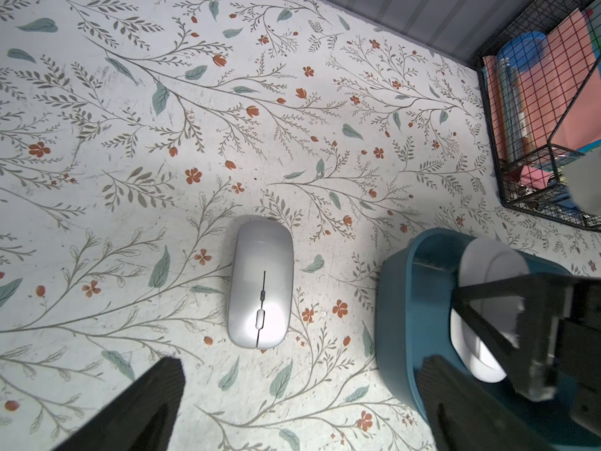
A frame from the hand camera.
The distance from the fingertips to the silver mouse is 0.131m.
